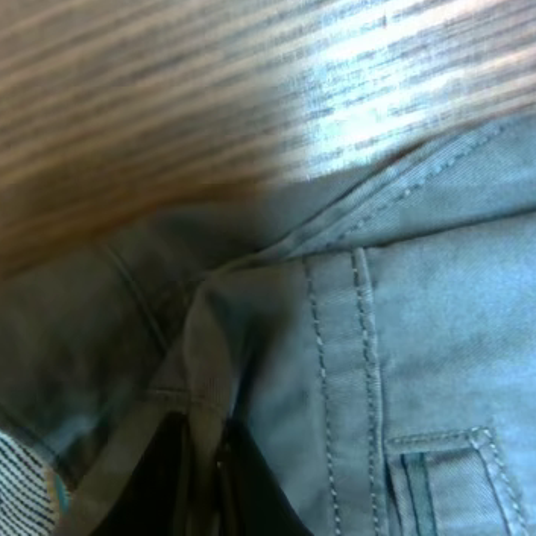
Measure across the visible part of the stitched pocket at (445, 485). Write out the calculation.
Real size ≈ 2.7 cm
Endpoints: (393, 490), (511, 481)
Apparent size = √((511 − 393)² + (490 − 481)²) = 118 px
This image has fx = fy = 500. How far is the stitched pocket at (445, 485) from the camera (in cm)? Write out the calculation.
Depth = focal length × real size / apparent size = 500 × 2.7 / 118 = 11.4 cm
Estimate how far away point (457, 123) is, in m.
0.100
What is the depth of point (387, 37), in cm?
9.8
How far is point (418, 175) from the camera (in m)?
0.102
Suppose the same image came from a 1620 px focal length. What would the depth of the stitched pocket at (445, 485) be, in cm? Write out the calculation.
Depth = focal length × real size / apparent size = 1620 × 2.7 / 118 = 37.1 cm
